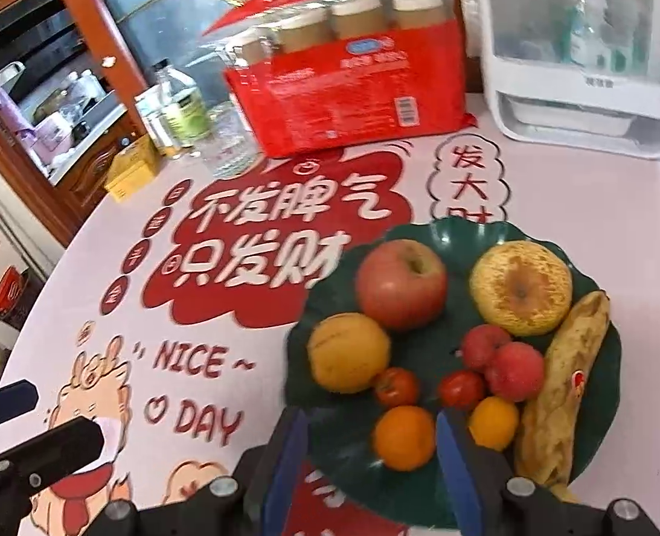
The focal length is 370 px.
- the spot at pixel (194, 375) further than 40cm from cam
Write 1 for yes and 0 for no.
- 0
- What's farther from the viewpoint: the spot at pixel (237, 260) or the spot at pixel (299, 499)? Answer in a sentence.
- Between the spot at pixel (237, 260) and the spot at pixel (299, 499), the more distant from the lens is the spot at pixel (237, 260).
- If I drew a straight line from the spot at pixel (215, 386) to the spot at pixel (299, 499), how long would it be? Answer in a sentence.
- The estimated distance from the spot at pixel (299, 499) to the spot at pixel (215, 386) is 12.6cm.
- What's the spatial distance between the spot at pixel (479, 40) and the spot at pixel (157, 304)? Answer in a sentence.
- The real-world distance between the spot at pixel (479, 40) and the spot at pixel (157, 304) is approximately 51.8cm.
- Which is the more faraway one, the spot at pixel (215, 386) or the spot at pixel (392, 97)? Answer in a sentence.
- In this photo, of the spot at pixel (215, 386) and the spot at pixel (392, 97), the more distant one is the spot at pixel (392, 97).
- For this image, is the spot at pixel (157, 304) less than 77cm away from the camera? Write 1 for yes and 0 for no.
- 1
